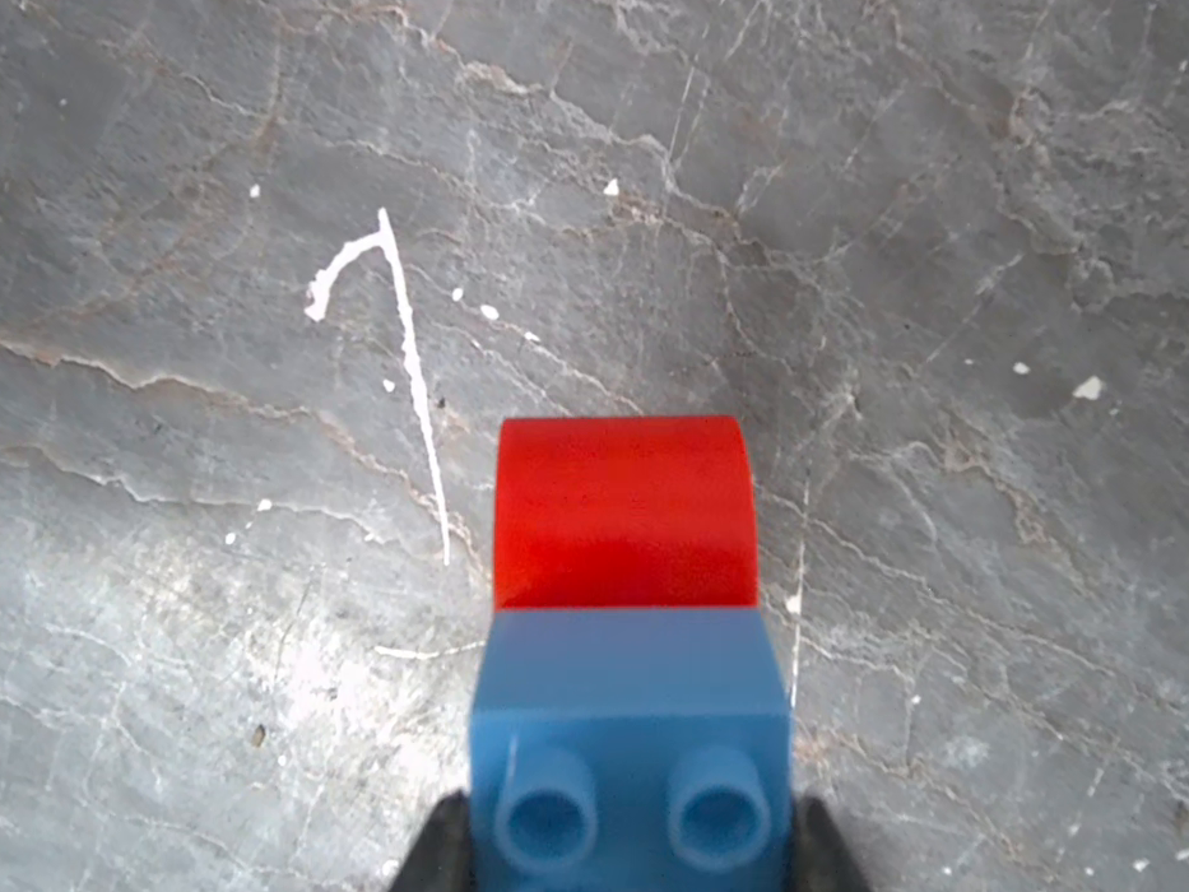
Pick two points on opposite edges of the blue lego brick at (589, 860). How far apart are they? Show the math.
Real size ~ 2.9 cm
Edge pixels: (475, 862), (786, 859)
Apparent size = sqrt((786 - 475)**2 + (862 - 859)**2) = 311 px
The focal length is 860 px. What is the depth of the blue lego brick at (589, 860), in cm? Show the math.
Distance = focal length * real size / apparent size = 860 * 2.9 / 311 = 8.0 cm
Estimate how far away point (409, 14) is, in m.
0.163
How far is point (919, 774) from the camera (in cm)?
19.6
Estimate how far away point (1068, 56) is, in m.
0.174
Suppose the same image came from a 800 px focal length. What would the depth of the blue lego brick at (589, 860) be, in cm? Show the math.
Distance = focal length * real size / apparent size = 800 * 2.9 / 311 = 7.5 cm
